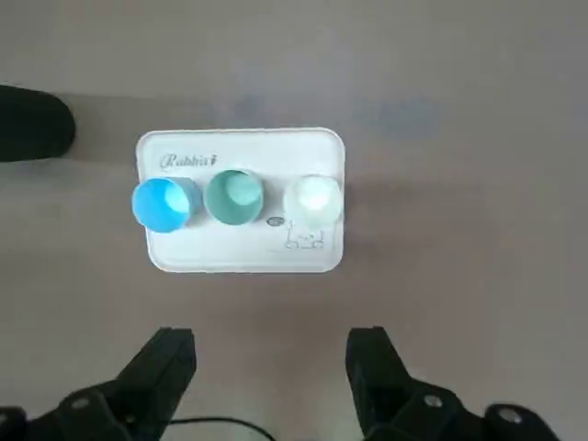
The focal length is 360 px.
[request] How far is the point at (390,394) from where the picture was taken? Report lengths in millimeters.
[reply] 96
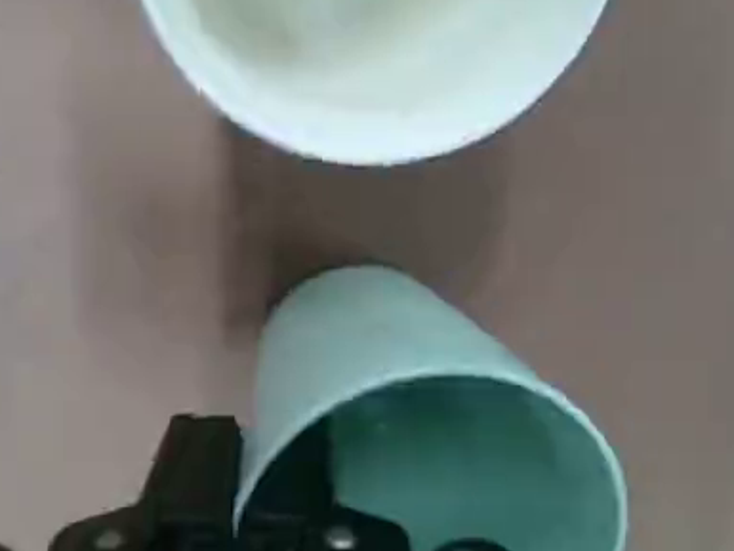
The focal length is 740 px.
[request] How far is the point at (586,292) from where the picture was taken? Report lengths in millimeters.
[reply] 235
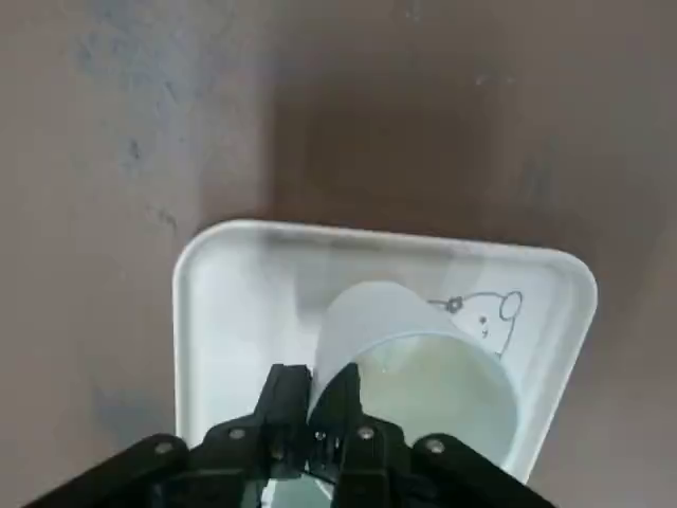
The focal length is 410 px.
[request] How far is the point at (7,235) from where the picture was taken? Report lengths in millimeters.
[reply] 190
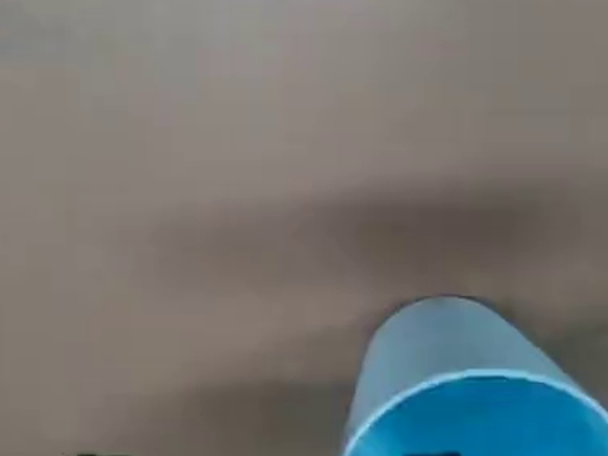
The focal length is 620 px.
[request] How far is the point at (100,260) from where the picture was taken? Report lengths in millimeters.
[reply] 229
